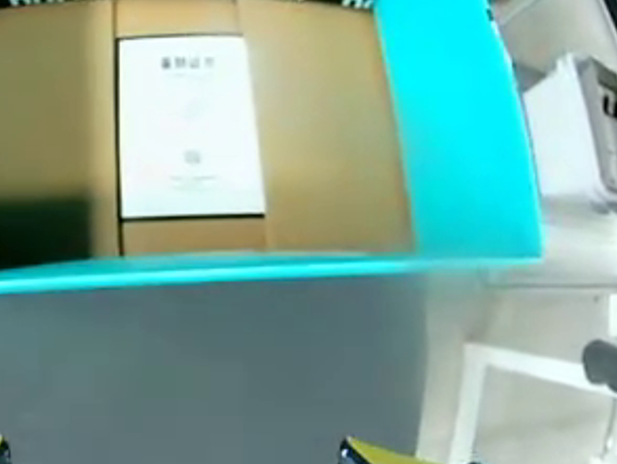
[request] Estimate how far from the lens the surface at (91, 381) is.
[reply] about 11.9 inches
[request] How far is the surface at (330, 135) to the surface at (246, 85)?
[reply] about 3.3 inches
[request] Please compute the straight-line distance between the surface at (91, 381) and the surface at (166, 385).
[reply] about 2.4 inches
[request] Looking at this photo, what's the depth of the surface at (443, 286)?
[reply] about 16.5 inches
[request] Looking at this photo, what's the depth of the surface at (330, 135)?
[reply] about 15.1 inches
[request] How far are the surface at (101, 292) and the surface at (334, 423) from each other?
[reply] about 8.8 inches
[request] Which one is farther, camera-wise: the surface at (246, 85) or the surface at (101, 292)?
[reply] the surface at (246, 85)
